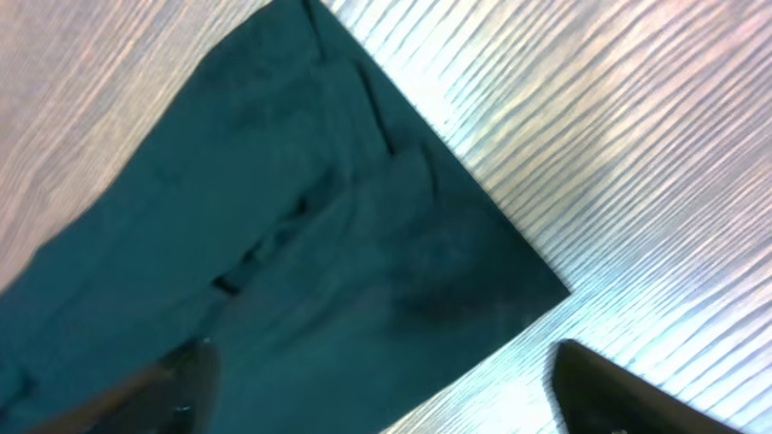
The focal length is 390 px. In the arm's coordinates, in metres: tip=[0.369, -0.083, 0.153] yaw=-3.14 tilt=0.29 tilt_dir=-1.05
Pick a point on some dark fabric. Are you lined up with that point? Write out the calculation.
Dark fabric: pixel (293, 235)
Where the gripper would land: (421, 227)
Gap right in the picture: about -0.087 m
Gap up in the picture: about -0.010 m
Picture right, in the arm's axes = (cos(yaw), sin(yaw)) = (cos(-3.14), sin(-3.14)) = (-1.000, -0.002)
Picture up, in the arm's axes = (-sin(yaw), cos(yaw)) = (0.002, -1.000)
Move = gap right * picture right + gap up * picture up = -0.087 * (-1.000, -0.002) + (-0.010) * (0.002, -1.000) = (0.087, 0.010) m
Goal = tip + move = (0.369, -0.083) + (0.087, 0.010) = (0.456, -0.073) m
Distance to move = sqrt(0.087^2 + 0.010^2) = 0.088 m
Lined up (within 0.02 m)? 0.088 >= 0.02, so no
